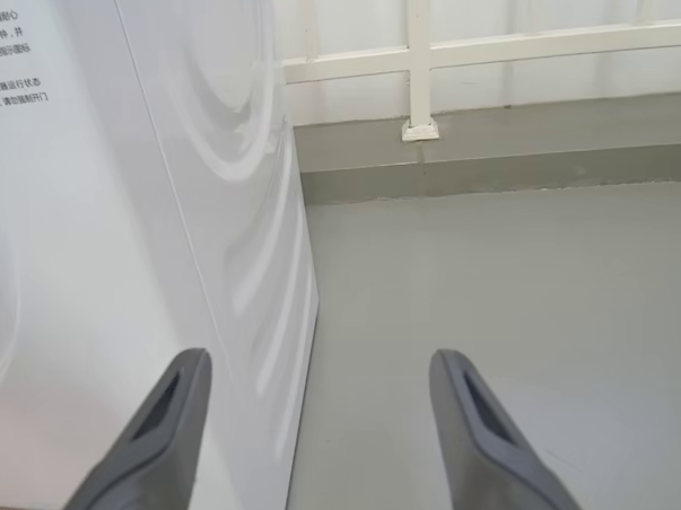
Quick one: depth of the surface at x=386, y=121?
Approx. 131.9 centimetres
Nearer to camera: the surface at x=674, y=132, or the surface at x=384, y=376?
The surface at x=384, y=376
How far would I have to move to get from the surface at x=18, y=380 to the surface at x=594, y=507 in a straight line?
Approx. 53.9 centimetres
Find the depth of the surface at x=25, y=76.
Approx. 24.3 centimetres
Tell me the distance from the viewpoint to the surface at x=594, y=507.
Approx. 54.9 centimetres
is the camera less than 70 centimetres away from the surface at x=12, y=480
Yes
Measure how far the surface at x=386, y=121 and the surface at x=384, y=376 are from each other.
Approx. 74.7 centimetres
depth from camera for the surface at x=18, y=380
Approx. 34.6 centimetres
